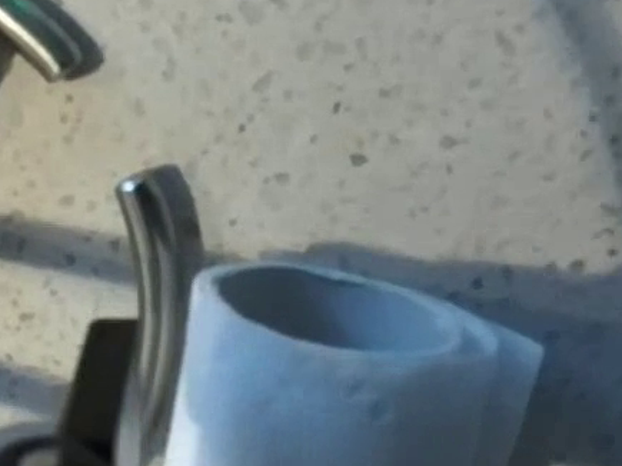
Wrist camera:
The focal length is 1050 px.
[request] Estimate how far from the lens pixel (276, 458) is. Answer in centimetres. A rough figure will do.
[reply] 16 cm
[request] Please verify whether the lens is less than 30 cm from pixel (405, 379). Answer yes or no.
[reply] yes
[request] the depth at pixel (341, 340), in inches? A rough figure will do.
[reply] 8 in
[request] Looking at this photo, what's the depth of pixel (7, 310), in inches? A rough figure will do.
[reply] 8 in
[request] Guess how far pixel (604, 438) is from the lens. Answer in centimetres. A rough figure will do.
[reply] 21 cm
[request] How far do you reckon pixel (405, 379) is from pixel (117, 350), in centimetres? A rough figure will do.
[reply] 5 cm
